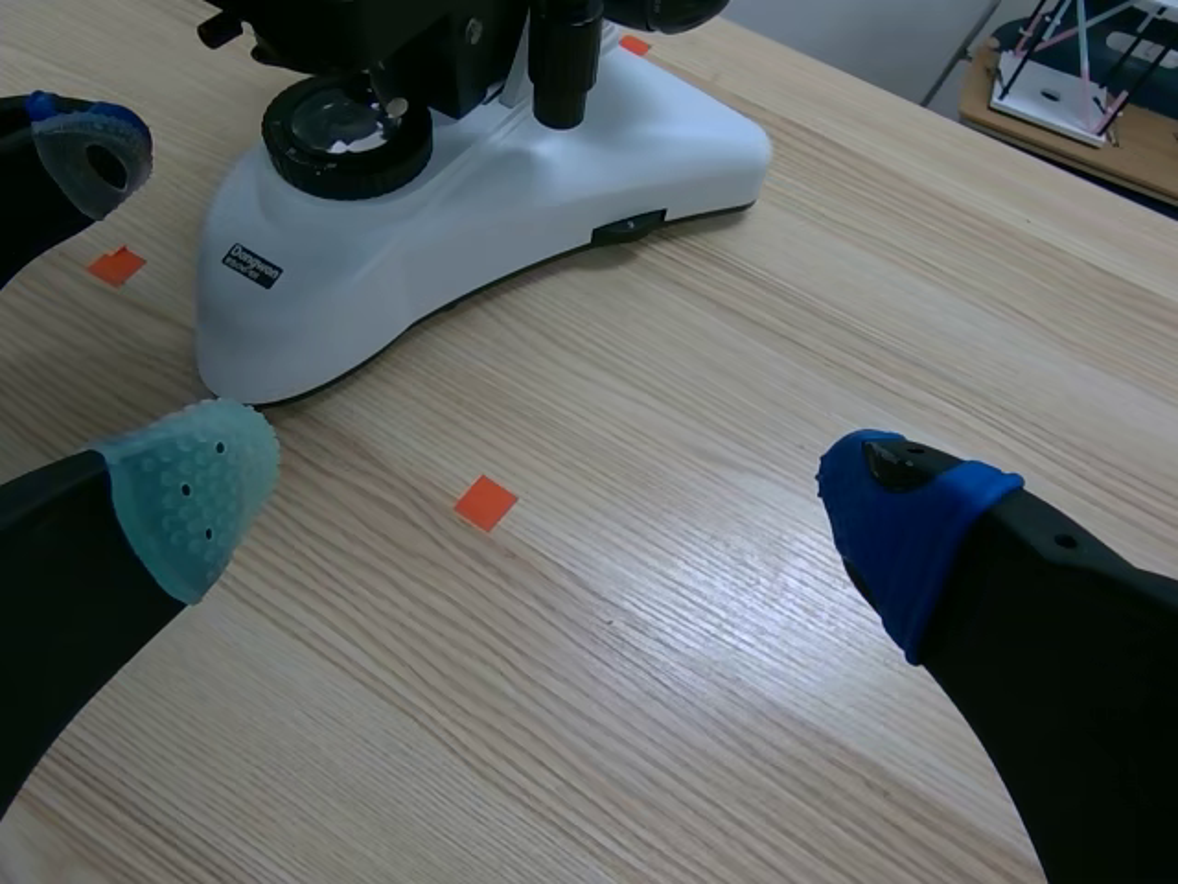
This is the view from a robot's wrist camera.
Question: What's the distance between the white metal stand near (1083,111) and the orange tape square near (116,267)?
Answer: Looks like 45.4 inches.

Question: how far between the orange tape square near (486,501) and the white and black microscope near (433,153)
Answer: About 5.6 inches, straight-line.

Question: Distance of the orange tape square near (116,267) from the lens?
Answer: Close to 13.3 inches.

